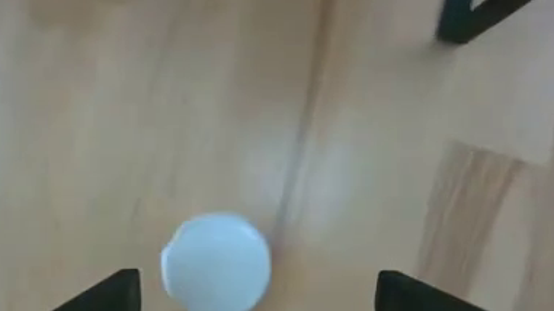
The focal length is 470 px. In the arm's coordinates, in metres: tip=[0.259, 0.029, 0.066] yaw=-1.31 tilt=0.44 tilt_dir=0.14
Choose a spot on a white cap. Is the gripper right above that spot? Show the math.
White cap: at (214, 265)
Going straight down, the gripper lands at: (260, 289)
Gap right in the picture ~ -0.011 m
Gap up in the picture ~ 0.006 m
Picture right, in the arm's axes = (cos(yaw), sin(yaw)) = (cos(-1.31), sin(-1.31)) = (0.258, -0.966)
Picture up, in the arm's axes = (-sin(yaw), cos(yaw)) = (0.966, 0.258)
Move = gap right * picture right + gap up * picture up = -0.011 * (0.258, -0.966) + 0.006 * (0.966, 0.258) = (0.003, 0.012) m
Goal = tip + move = (0.259, 0.029) + (0.003, 0.012) = (0.262, 0.041) m
Distance to move = sqrt(0.003**2 + 0.012**2) = 0.012 m
Lined up (within 0.02 m)? 0.012 < 0.02, so yes
